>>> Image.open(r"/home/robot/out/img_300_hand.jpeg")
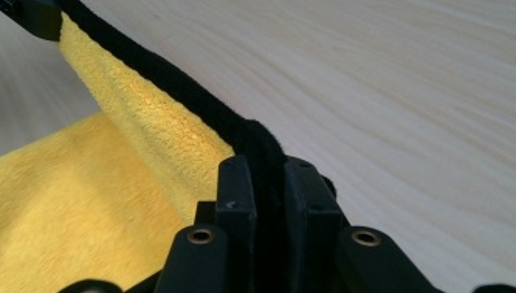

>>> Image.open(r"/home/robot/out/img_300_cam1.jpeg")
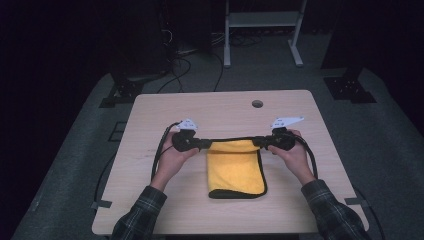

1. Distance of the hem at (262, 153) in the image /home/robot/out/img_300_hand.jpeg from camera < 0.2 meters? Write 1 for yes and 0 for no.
1
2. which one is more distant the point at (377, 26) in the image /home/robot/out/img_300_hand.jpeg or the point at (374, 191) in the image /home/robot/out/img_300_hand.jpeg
The point at (377, 26) in the image /home/robot/out/img_300_hand.jpeg
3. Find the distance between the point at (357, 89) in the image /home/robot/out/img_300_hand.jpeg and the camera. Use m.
0.235 meters
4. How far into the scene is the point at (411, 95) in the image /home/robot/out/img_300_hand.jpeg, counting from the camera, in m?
0.226 meters
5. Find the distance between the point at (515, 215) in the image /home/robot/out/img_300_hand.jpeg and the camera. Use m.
0.169 meters
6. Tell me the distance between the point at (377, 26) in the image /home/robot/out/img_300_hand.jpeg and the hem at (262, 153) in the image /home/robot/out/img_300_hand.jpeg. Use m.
0.224 meters
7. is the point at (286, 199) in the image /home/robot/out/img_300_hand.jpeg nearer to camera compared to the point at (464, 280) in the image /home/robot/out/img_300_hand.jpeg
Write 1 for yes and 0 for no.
1
